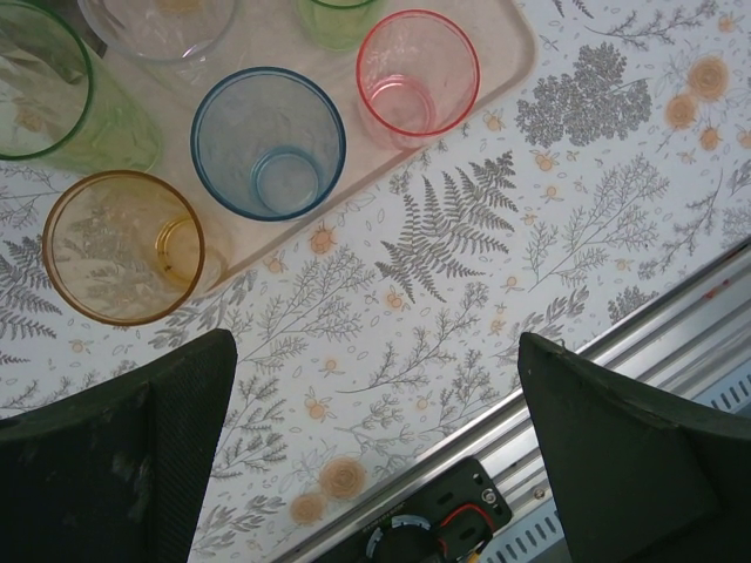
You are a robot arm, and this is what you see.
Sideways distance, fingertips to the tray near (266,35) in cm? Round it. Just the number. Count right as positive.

-9

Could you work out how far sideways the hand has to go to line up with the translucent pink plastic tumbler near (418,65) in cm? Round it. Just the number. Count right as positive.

3

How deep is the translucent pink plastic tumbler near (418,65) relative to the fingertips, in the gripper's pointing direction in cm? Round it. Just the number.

30

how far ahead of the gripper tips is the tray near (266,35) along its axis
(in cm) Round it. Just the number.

32

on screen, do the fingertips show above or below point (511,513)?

above

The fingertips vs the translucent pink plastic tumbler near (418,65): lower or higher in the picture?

lower

